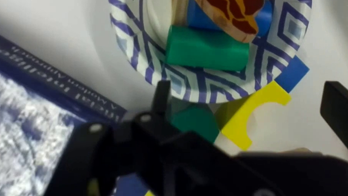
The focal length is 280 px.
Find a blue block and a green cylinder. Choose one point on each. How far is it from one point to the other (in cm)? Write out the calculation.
Blue block: at (199, 17), depth ≈ 21.4 cm
Green cylinder: at (207, 48), depth ≈ 21.6 cm
Difference across the image ≈ 2.5 cm
Depth difference = 21.6 - 21.4 = 0.2 cm
Straight-line distance = √(difference across the image² + depth difference²) = √(2.5² + 0.2²) = 2.5 cm
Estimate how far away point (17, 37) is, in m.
0.223
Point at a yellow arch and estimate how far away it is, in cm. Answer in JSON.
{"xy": [249, 110], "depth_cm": 23.5}
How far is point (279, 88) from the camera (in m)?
0.237
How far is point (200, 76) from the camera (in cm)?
23.5
